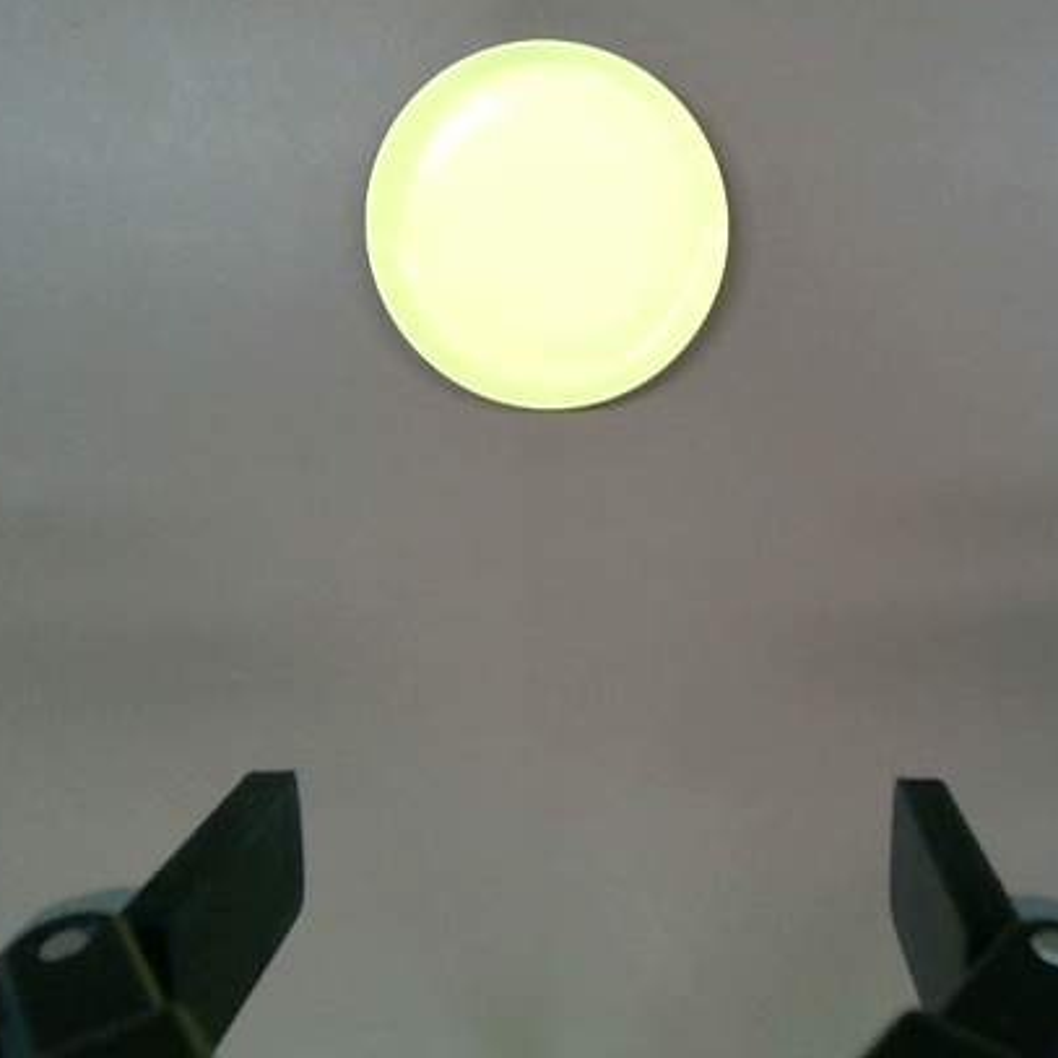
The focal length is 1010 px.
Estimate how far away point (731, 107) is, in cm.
51.8
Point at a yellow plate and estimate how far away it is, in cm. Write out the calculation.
Position in the image: (544, 188)
Endpoints: (547, 40), (547, 406)
Apparent size = 406 - 40 = 366 px
Physical size ≈ 18.5 cm
Depth = focal length · physical size / apparent size = 1010 · 18.5 / 366 = 51.1 cm
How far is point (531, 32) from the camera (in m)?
0.512
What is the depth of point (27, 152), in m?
0.524
